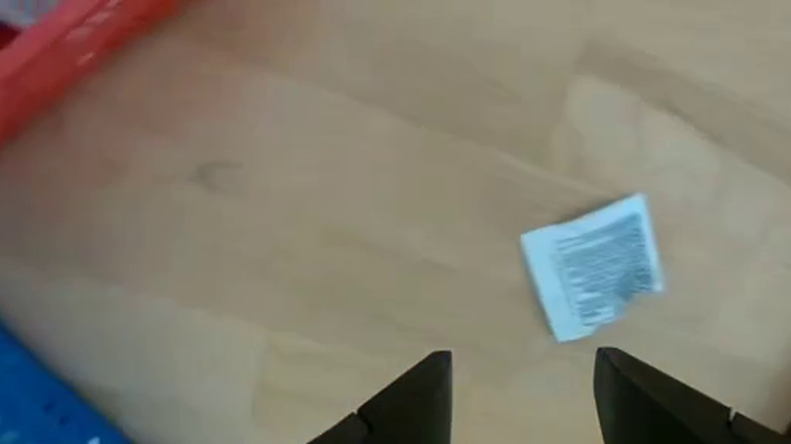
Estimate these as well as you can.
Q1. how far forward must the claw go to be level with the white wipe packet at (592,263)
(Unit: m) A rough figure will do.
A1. 0.09 m ahead.

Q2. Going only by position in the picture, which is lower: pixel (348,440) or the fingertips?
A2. Pixel (348,440) is lower in the picture.

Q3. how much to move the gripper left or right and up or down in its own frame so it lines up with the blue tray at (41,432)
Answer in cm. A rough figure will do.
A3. Move 16 cm left and 6 cm down.

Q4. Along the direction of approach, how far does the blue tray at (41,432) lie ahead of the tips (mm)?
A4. 49 mm in the pointing direction.

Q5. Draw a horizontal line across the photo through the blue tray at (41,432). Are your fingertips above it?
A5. Yes.

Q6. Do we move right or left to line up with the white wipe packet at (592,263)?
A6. Pretty sure it's right.

